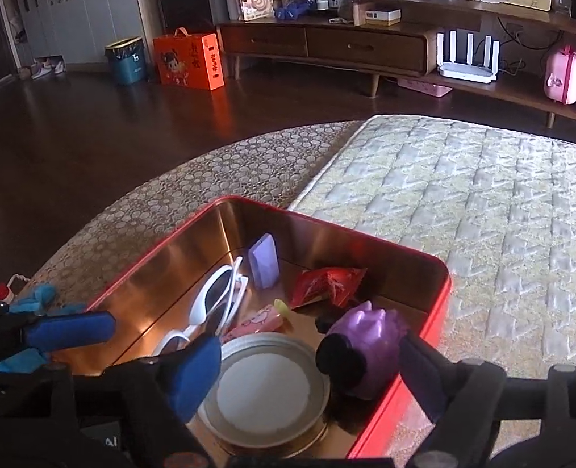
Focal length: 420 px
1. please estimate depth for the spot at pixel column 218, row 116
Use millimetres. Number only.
1891
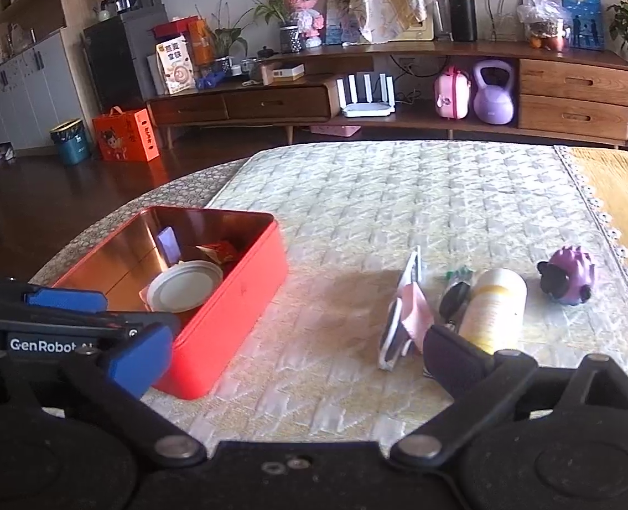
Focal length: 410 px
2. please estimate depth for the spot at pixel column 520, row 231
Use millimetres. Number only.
415
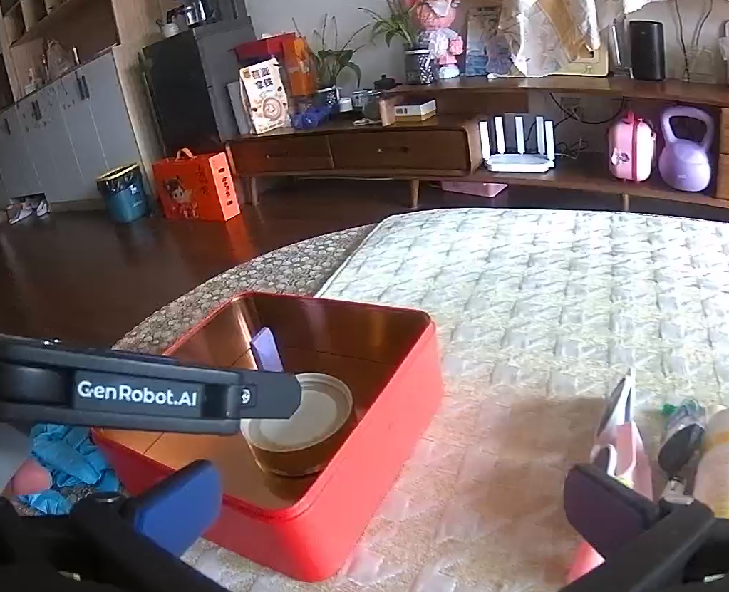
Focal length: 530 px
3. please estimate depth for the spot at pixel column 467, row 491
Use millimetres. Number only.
295
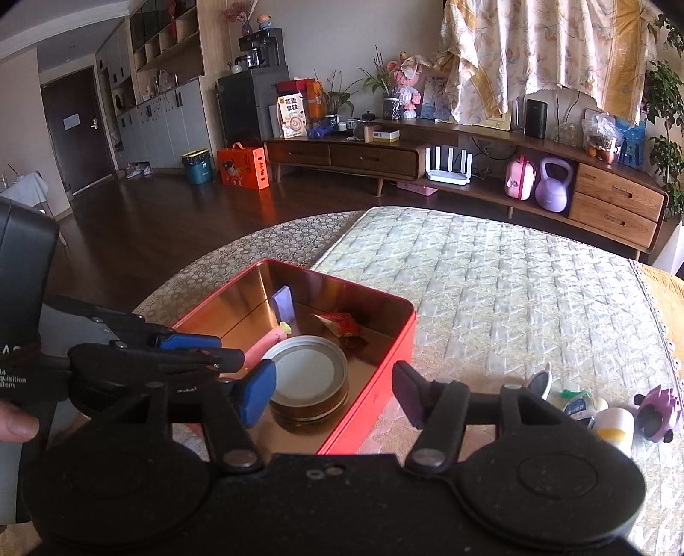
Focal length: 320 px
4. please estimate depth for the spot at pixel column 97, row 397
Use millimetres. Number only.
96
